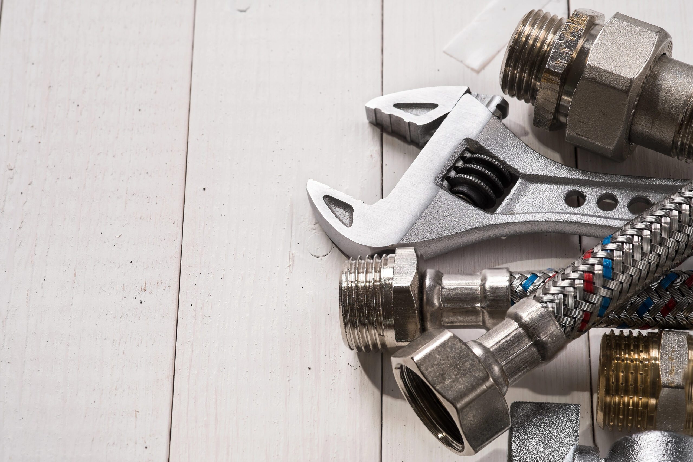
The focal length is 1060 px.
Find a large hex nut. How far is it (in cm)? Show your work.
Pixel: (614, 85)
Edges: (589, 149), (639, 21)
Apparent span = √((639 − 589)² + (149 − 21)²) = 137 px
Actual span ≈ 3.1 cm
Distance from the camera = focal length × actual span ÷ apparent span = 1060 × 3.1 ÷ 137 = 24.0 cm
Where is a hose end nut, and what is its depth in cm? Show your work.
Pixel: (451, 391)
Edges: (412, 341), (490, 441)
Apparent span = √((490 − 412)² + (441 − 341)²) = 127 px
Actual span ≈ 2.6 cm
Distance from the camera = focal length × actual span ÷ apparent span = 1060 × 2.6 ÷ 127 = 21.7 cm
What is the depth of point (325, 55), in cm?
28.8
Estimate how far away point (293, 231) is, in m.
0.266
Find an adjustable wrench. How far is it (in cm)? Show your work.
Pixel: (473, 183)
Edges: (310, 181), (678, 186)
Apparent span = √((678 − 310)² + (186 − 181)²) = 368 px
Actual span ≈ 8.9 cm
Distance from the camera = focal length × actual span ÷ apparent span = 1060 × 8.9 ÷ 368 = 25.6 cm
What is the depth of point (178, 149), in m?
0.278
